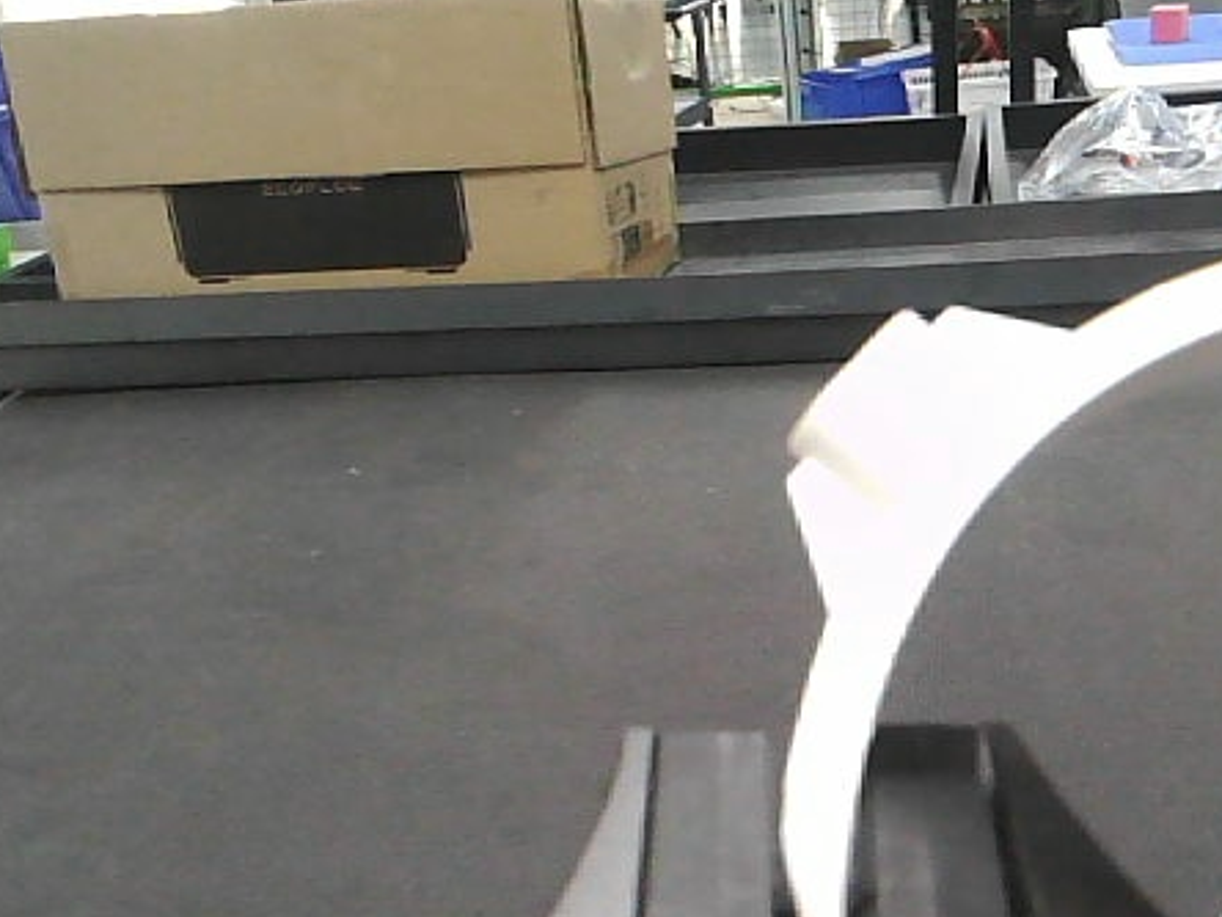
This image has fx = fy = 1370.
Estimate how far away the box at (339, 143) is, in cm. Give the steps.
Physical span ≈ 49.1 cm
Edges: (29, 161), (670, 125)
Span in pixels = √((670 - 29)² + (161 - 125)²) = 642 px
Distance = focal length × physical span / span in pixels = 1370 × 49.1 / 642 = 104.8 cm
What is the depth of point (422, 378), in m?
1.087
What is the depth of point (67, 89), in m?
1.028
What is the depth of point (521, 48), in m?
0.991
